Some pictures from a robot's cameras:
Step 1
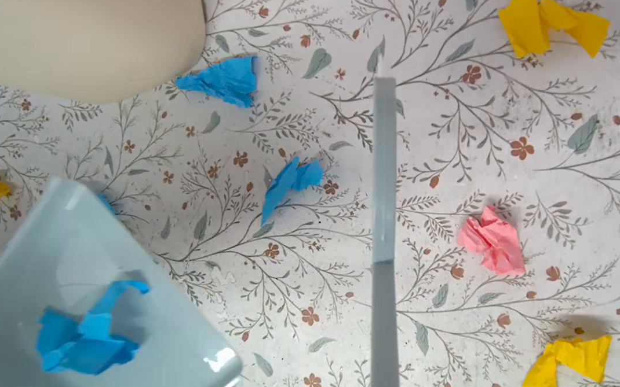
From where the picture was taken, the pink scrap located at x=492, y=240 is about 31 cm away.
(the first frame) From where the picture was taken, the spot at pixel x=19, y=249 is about 24 cm away.
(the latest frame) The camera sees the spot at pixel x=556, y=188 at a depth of 30 cm.
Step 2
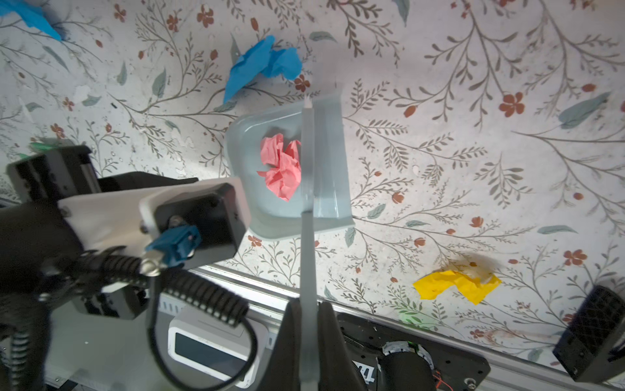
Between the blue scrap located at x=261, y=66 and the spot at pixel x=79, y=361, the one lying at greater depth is the spot at pixel x=79, y=361.
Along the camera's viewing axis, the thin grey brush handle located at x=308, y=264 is 9 cm out.
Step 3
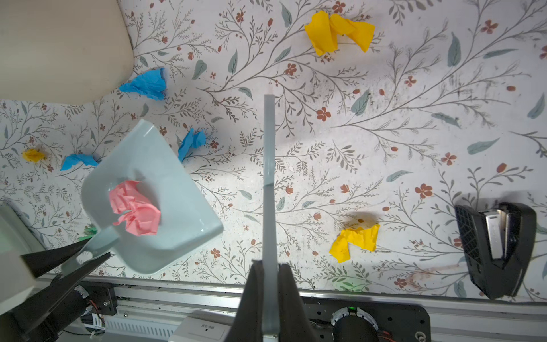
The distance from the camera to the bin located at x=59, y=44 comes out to 24 cm.
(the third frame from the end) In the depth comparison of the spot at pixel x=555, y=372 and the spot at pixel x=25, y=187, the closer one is the spot at pixel x=555, y=372.
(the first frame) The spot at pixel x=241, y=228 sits 43 cm from the camera.
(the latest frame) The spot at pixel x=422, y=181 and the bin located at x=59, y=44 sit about 49 cm from each other.
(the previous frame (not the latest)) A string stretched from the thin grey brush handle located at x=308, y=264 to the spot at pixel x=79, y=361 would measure 77 cm.
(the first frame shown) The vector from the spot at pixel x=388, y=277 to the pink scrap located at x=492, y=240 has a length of 24 cm.
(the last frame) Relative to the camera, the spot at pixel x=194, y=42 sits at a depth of 31 cm.
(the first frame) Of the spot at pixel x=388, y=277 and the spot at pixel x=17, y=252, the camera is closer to the spot at pixel x=388, y=277.
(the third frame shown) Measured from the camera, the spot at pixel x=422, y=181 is 25 cm away.
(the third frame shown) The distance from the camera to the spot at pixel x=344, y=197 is 28 cm.
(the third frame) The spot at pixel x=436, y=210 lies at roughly 25 cm from the camera.
